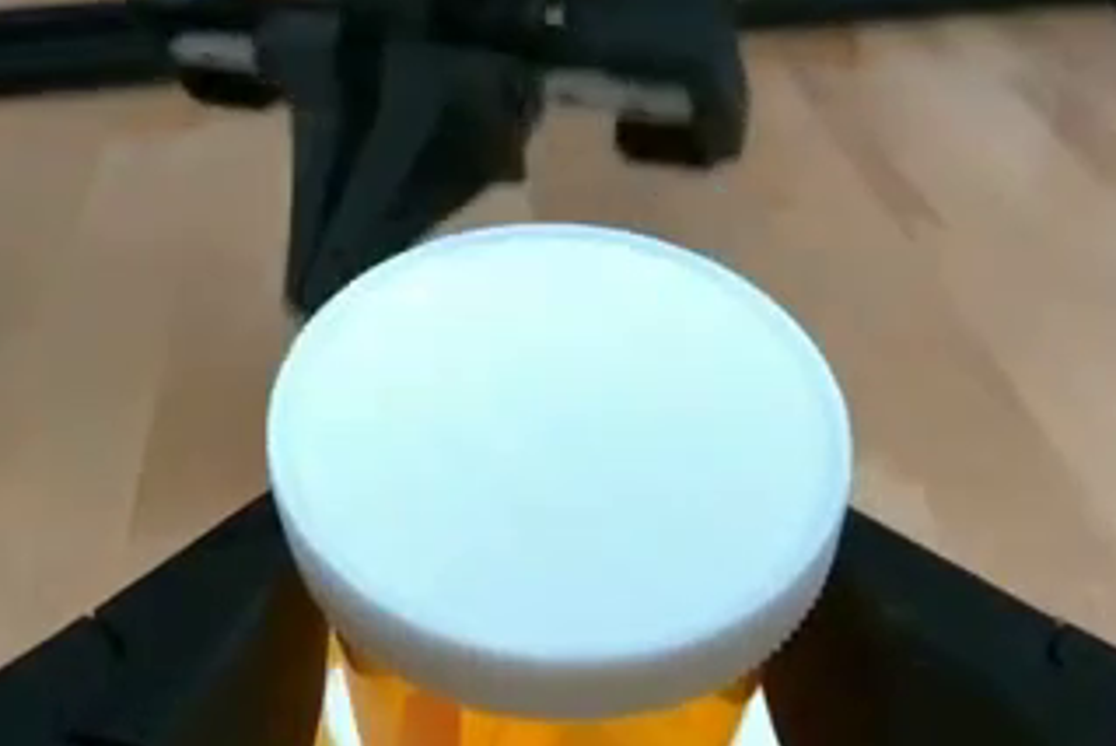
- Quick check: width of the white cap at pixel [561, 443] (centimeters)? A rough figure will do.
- around 4 cm
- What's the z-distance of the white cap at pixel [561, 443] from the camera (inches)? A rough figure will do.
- around 3 in
